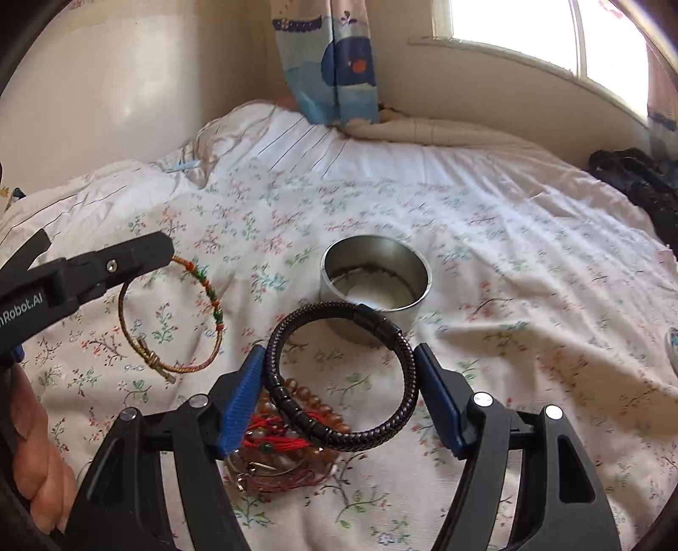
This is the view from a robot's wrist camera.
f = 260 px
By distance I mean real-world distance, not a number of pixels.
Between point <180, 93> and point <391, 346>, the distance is 1.01 m.
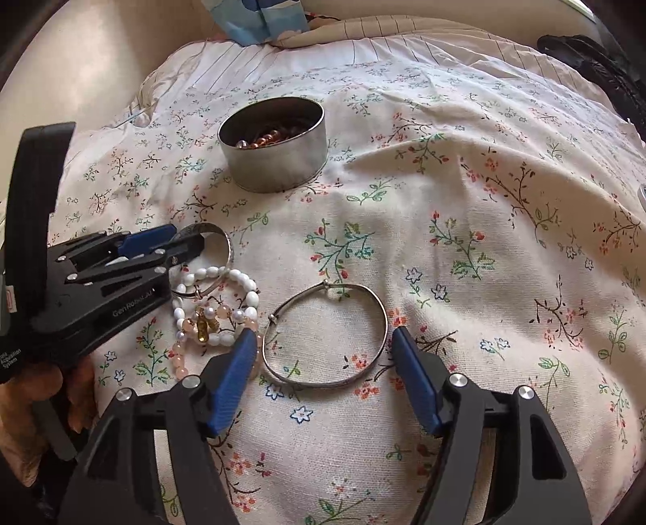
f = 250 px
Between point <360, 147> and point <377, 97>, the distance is 0.08 m.
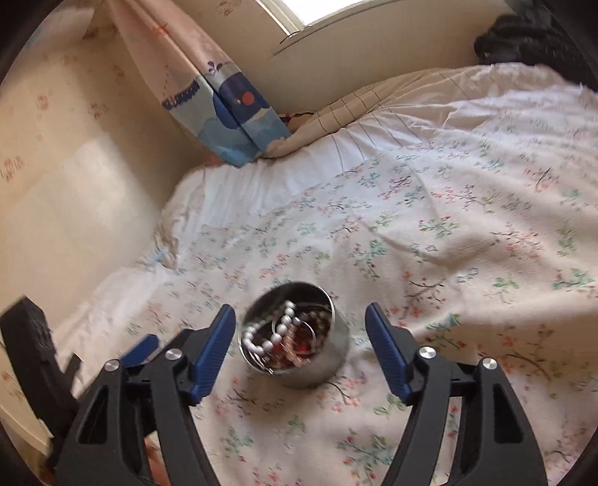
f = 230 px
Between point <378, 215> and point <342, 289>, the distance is 0.11 m.
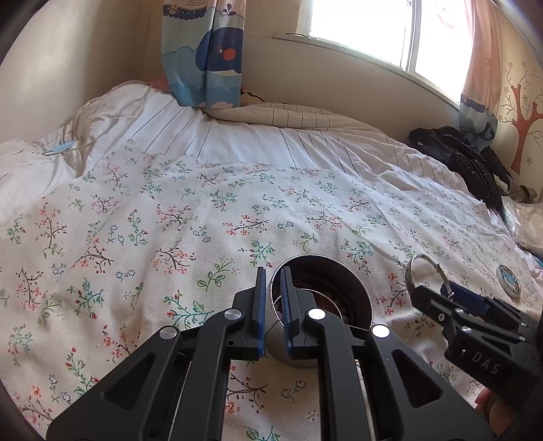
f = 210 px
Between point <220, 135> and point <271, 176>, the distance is 0.29 m.
